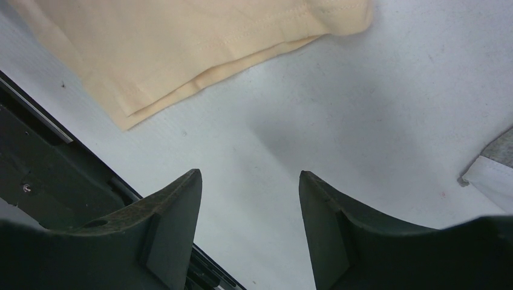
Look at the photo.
- in the image, relative to the grey garment at [497, 151], is the cream fabric at [148, 49] left or right?
A. left
B. right
- A
- Is 0.9 cm of forward travel enough to carry the fingertips beyond the point where they line up with the grey garment at [497, 151]?
A. Yes
B. No
- B
- Will the fingertips stop short of the cream fabric at [148, 49] if the gripper is pushed forward 18 cm?
A. Yes
B. No
- B
- Quick one: in the image, is the cream fabric at [148, 49] down or up from the grey garment at [497, 151]?
A. up
B. down
- A
